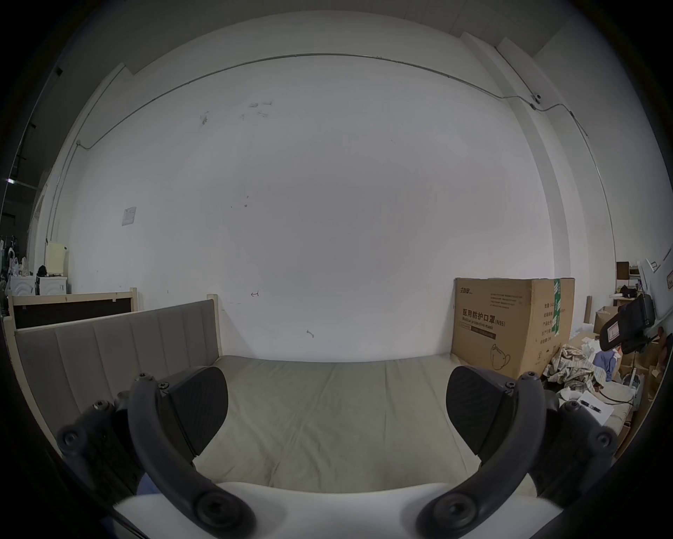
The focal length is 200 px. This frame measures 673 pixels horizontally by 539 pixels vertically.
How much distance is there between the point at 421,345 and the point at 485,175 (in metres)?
1.41

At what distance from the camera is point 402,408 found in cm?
60.8

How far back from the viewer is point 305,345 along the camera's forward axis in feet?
3.64

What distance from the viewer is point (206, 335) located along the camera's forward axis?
0.92m

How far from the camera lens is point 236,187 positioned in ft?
3.70

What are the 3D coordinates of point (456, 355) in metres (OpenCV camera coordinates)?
(0.771, 0.549, 1.058)

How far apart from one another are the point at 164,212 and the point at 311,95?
4.777 ft

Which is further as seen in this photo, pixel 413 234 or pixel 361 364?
pixel 413 234

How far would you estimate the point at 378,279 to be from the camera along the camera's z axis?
3.745 ft

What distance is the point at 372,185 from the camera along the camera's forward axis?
116.0cm

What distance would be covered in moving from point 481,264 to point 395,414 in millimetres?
1149

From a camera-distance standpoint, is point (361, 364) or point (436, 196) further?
point (436, 196)

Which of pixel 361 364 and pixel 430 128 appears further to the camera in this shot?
pixel 430 128

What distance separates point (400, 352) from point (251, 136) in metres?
1.79

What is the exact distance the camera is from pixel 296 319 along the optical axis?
111.5cm

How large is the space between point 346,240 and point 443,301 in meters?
0.73

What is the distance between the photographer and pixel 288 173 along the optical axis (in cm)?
114.3

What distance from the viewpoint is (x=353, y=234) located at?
1.15 m

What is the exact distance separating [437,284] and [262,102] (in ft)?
6.26

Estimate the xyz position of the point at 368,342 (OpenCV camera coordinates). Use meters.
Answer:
(0.186, 0.431, 1.124)

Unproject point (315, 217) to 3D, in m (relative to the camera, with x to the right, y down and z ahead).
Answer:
(-0.123, -0.311, 1.140)
